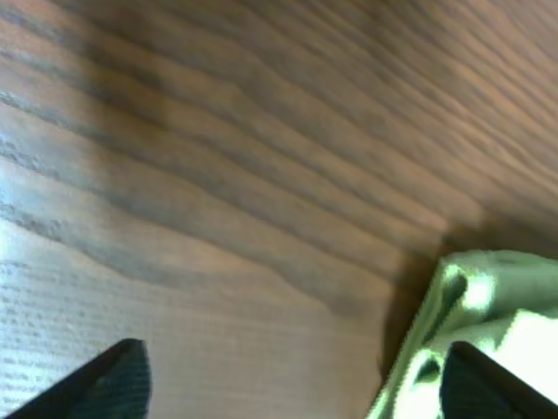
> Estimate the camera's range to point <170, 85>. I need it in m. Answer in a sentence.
From the lens, point <170, 85> is about 0.131 m away.
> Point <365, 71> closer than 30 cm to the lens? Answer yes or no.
yes
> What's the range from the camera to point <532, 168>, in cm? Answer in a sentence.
The camera is separated from point <532, 168> by 20.4 cm.
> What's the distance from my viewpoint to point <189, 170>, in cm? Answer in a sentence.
In this image, the depth of point <189, 170> is roughly 14.2 cm.
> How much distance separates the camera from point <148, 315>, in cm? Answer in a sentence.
Point <148, 315> lies at roughly 15.4 cm from the camera.
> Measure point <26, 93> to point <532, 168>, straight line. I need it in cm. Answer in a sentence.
The estimated distance from point <532, 168> to point <26, 93> is 20.3 cm.
